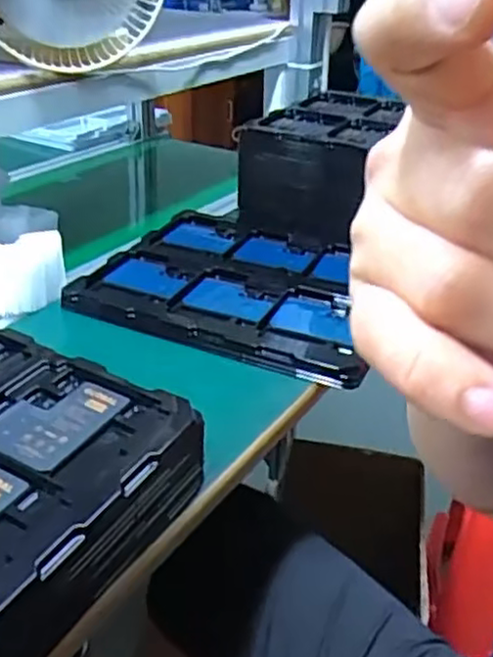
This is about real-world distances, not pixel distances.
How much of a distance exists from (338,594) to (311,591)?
24mm

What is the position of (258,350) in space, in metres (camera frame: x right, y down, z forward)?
(0.011, 0.019, 0.644)

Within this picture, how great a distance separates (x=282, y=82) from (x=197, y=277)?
40.5cm

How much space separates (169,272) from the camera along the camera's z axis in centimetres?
78.2

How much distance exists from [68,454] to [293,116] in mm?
645

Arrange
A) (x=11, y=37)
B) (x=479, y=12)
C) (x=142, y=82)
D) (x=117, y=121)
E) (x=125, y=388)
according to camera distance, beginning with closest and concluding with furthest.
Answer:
(x=479, y=12)
(x=125, y=388)
(x=11, y=37)
(x=142, y=82)
(x=117, y=121)

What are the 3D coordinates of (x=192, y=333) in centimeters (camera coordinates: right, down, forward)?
(-5.2, 0.4, 66.8)

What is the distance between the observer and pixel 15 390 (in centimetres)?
50.1

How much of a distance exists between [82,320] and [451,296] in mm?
602

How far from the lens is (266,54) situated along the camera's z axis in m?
0.984

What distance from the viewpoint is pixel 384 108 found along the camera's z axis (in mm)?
966

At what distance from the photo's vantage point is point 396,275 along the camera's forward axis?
0.157 meters

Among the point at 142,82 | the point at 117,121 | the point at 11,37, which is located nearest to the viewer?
the point at 11,37

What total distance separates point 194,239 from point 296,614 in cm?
44.9

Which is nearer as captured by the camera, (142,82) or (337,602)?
(337,602)

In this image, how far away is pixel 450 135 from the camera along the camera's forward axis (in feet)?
0.542

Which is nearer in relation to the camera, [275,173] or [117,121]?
[275,173]

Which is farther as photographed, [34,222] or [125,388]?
[34,222]

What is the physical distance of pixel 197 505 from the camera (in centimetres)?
50.0

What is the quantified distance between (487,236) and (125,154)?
1.193 metres

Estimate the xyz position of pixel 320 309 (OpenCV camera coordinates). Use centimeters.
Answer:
(7.7, -2.0, 72.4)

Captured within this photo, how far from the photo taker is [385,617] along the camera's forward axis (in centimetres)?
57.8

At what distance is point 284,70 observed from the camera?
3.374 ft
